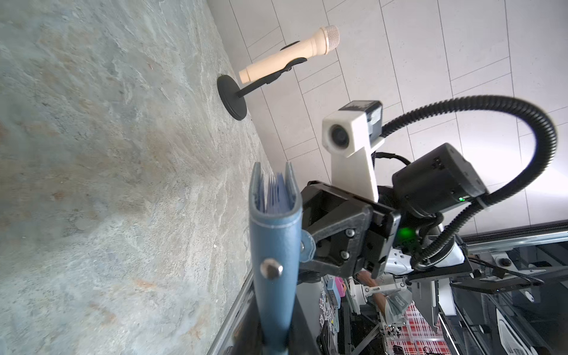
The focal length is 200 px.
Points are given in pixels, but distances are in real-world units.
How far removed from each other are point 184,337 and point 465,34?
0.85m

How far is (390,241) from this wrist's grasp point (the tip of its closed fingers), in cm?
13.7

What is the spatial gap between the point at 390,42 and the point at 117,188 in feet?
2.33

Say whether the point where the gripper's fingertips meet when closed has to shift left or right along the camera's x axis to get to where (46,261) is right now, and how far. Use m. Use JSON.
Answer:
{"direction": "left", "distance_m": 0.194}

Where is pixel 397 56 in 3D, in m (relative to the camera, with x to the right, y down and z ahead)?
(0.349, -0.347, 0.555)

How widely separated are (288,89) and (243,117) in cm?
20.6

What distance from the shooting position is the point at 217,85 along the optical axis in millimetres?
512

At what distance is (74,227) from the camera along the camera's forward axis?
0.632 ft

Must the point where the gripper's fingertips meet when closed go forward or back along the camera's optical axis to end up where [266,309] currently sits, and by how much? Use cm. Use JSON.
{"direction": "back", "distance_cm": 2.8}

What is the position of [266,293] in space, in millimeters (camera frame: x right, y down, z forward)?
(-2, 32, 64)

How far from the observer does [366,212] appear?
0.17 m

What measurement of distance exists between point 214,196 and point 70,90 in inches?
9.28

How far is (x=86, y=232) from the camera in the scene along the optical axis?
200 millimetres

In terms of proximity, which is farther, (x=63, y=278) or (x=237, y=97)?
(x=237, y=97)

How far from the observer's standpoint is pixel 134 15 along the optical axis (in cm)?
33.2

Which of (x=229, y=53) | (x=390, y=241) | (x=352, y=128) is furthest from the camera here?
(x=229, y=53)

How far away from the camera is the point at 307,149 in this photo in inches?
27.89

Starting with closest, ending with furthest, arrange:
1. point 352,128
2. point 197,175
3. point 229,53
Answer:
point 352,128 < point 197,175 < point 229,53

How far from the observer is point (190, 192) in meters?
0.34

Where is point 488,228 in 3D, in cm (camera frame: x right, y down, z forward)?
(67.5, 11.4, 62.1)

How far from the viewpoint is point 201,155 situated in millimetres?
388

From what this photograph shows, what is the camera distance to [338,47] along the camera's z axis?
0.58 metres

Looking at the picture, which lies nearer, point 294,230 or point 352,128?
point 294,230

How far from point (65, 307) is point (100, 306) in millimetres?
27

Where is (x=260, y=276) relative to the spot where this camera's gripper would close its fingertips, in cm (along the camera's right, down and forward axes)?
(-0.3, -2.5, -3.1)

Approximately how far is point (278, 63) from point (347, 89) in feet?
0.91

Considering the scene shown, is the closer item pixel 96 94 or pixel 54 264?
pixel 54 264
